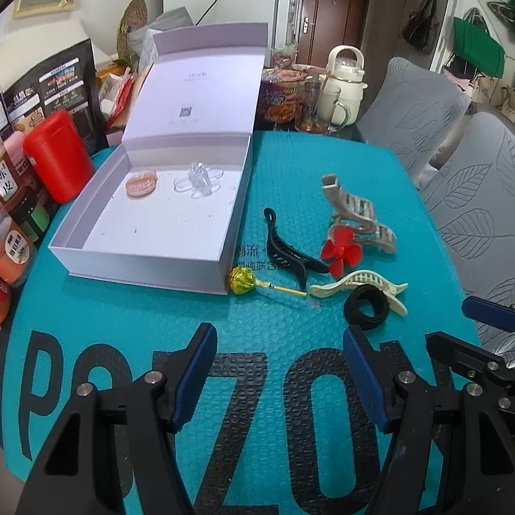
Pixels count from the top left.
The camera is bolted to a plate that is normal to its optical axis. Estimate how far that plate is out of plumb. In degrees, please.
56
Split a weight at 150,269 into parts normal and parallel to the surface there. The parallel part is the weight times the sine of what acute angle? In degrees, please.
85
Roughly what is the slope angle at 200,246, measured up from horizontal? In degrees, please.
1
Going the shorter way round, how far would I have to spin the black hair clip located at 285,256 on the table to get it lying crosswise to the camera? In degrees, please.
55
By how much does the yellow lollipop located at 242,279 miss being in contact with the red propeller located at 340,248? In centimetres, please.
5
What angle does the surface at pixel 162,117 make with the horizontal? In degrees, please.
31
